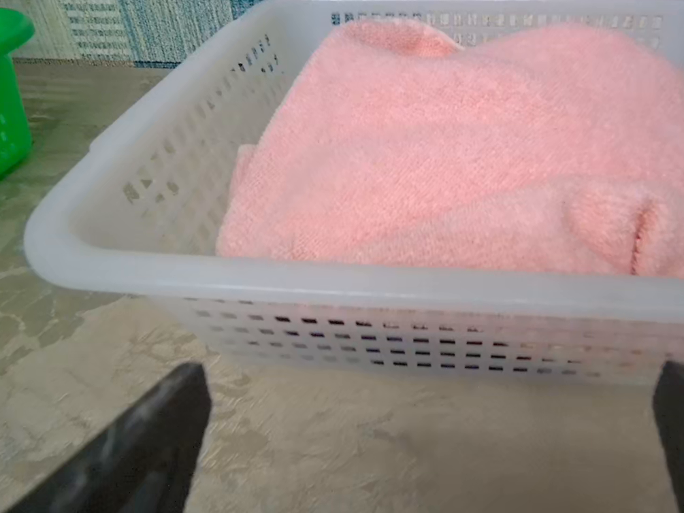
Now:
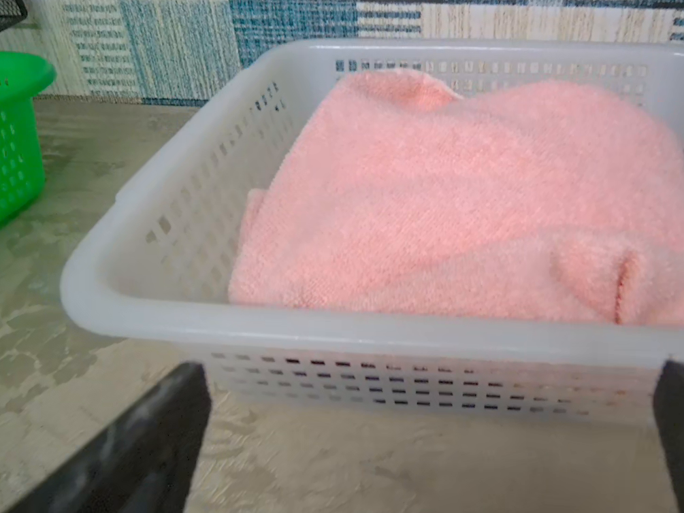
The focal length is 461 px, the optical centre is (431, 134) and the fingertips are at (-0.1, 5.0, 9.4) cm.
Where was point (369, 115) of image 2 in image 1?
[364, 62]
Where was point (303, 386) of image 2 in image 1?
[296, 347]
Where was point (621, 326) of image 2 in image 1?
[639, 279]
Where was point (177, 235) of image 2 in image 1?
[160, 189]
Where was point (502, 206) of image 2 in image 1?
[508, 154]
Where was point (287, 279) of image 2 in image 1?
[276, 234]
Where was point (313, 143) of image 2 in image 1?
[305, 94]
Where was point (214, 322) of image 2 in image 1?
[195, 274]
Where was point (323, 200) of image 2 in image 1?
[316, 152]
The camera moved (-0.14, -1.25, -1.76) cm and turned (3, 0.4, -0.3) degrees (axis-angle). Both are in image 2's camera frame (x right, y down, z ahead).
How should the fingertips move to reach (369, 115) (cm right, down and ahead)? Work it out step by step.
Same point in image 1: (364, 62)
Lens distortion: small, but non-square pixels can throw off triangulation
Depth by eye ≈ 25.2 cm
Right of the camera = (x − centre x) × depth / focal length = (369 − 431) × 25.2 / 461 = -3.4 cm
Down from the camera = (y − centre y) × depth / focal length = (115 − 134) × 25.2 / 461 = -1.0 cm
From the fingertips = (right, down, depth) − fingertips = (-3.4, -1.0, 25.2) − (-0.1, 5.0, 9.4) = (-3.3, -6.0, 15.8) cm
Between the fingers? no
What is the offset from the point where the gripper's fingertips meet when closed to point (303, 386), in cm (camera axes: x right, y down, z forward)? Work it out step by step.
Same point in image 1: (296, 347)
Lens distortion: small
With the camera's turn undone = (296, 347) rotated by (-3, -0.4, 0.3) degrees = (288, 377)
Disparity in x = 288 − 303 = -15 px
Pixels from centre = 288 − 431 = -143 px
Depth = (focal length × move right − pixels from centre × move ahead) / disparity = (461 × (-0.14) − (-143) × (-1.76)) / (-15) = (-64.54 − 251.68) / (-15) = -316.22 / (-15) = 21.1 cm
Right of the camera ≈ -5.9 cm
Down from the camera ≈ 10.8 cm
From the fingertips = (right, down, depth) − fingertips = (-5.9, 10.8, 21.1) − (-0.1, 5.0, 9.4) = (-5.8, 5.8, 11.7) cm
Between the fingers? no
